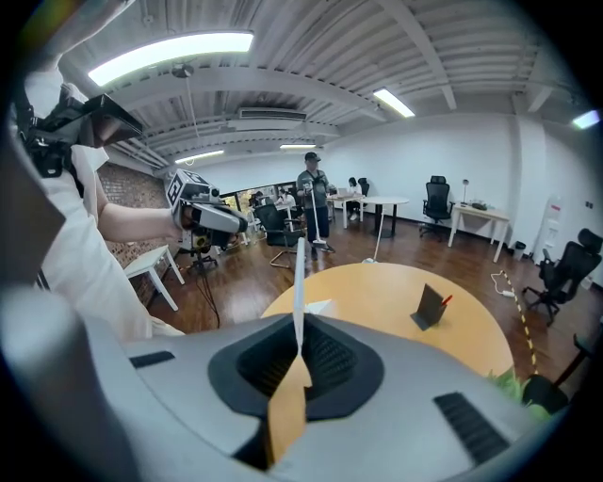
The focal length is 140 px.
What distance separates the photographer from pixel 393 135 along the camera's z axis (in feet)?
8.982

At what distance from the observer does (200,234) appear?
25.4cm

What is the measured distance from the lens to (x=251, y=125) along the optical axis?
2512 mm

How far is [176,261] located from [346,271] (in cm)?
441.7

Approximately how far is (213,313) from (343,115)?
504.5 centimetres

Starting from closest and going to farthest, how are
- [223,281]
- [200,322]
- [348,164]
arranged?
[200,322]
[223,281]
[348,164]

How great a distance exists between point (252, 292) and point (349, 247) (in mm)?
1905

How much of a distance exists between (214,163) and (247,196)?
171.6 centimetres

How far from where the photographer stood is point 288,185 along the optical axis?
19.047 ft

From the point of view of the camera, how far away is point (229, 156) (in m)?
3.909

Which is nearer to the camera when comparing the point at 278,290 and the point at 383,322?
the point at 383,322

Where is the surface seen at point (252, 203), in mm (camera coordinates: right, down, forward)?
(-1541, -1185, 4484)

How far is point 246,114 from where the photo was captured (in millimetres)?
2034

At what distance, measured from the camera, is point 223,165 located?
4.351 m

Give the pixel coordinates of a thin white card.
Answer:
(299, 274)

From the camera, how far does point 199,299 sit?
1.799 meters

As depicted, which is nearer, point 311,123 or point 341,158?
point 311,123

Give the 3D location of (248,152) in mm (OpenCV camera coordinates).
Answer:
(-1706, -2915, 4131)
